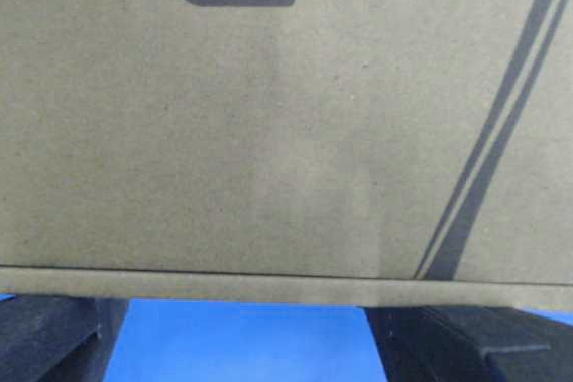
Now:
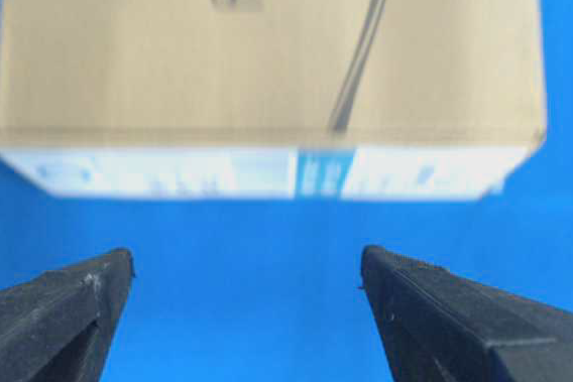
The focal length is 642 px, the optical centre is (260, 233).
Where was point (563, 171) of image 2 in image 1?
out of view
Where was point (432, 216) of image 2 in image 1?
hidden
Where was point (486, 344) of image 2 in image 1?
on the gripper
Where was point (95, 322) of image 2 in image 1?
on the gripper
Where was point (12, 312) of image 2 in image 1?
on the gripper
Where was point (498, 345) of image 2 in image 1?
on the gripper
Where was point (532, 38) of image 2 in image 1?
out of view
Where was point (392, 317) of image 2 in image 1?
on the gripper
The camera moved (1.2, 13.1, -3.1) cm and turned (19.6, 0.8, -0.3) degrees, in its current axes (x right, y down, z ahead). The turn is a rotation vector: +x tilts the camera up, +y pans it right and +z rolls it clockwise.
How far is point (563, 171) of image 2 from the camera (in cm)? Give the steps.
Match in image 1: out of view, so can't triangulate
Depth ≈ 30.8 cm
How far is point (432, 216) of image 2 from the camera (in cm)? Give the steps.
Match in image 1: hidden, so can't triangulate
Depth ≈ 30.6 cm
